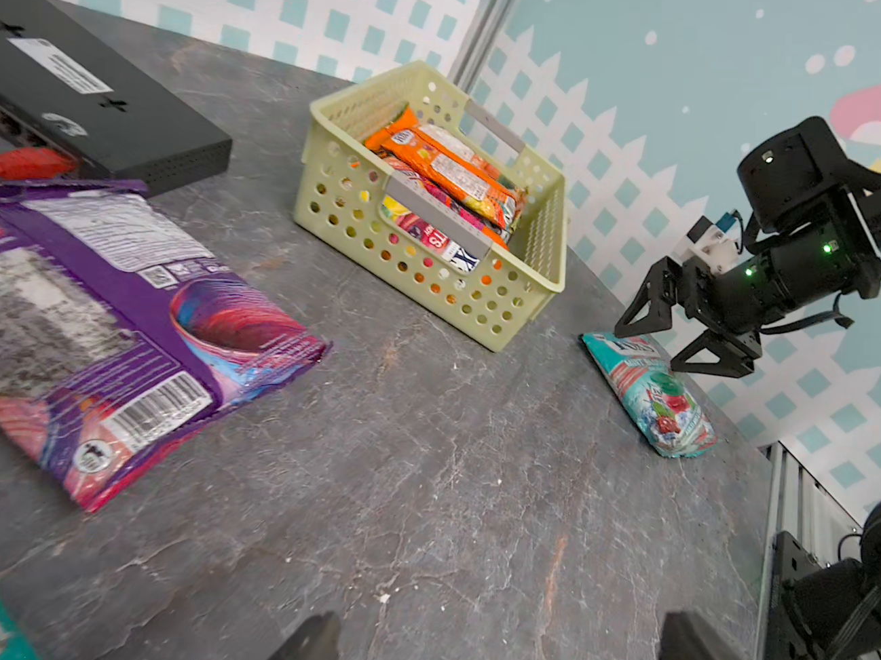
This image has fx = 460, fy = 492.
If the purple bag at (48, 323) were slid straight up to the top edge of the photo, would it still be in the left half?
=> yes
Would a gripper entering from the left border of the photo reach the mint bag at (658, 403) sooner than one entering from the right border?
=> no
